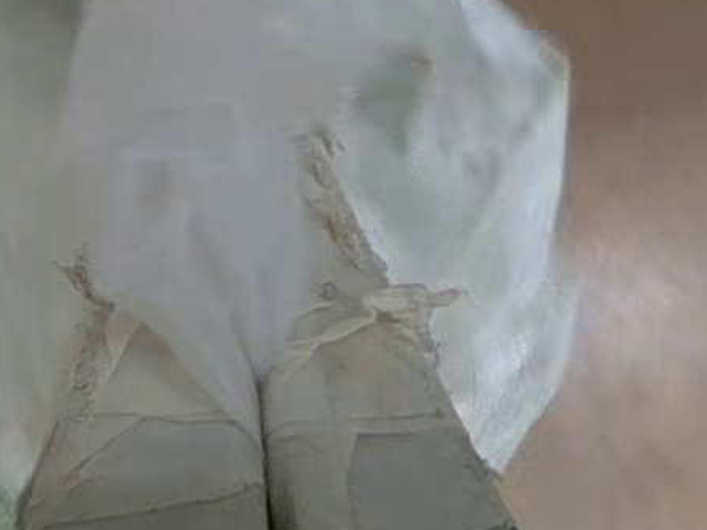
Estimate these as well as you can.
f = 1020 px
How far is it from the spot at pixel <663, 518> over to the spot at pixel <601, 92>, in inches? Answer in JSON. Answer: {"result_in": 11.9}
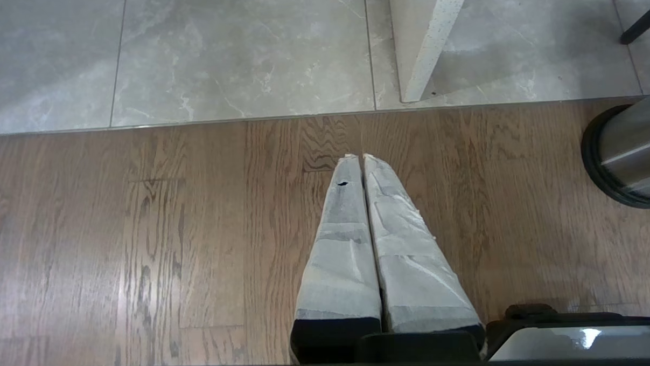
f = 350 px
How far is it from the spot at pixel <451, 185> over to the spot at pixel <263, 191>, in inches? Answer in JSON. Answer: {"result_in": 15.8}
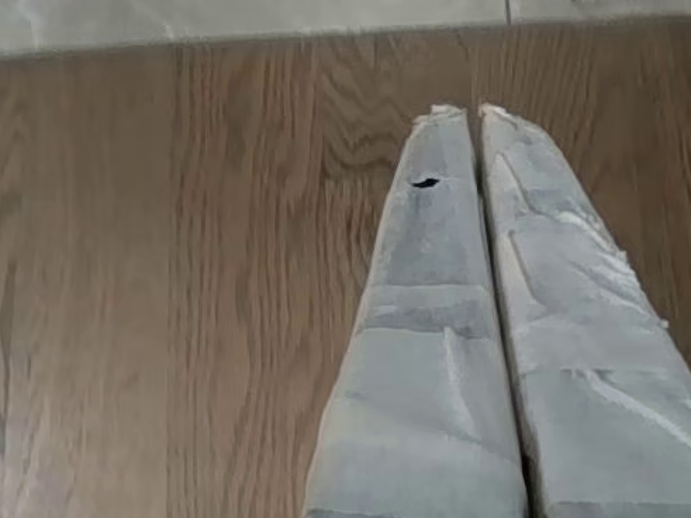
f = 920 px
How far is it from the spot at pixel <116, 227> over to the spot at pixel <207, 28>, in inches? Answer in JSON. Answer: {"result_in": 7.7}
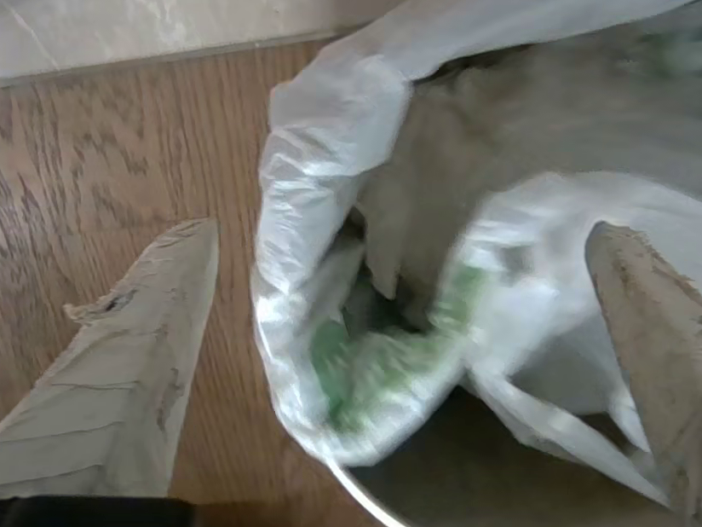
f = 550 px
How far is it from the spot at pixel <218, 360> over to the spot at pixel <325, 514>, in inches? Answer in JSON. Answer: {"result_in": 7.6}
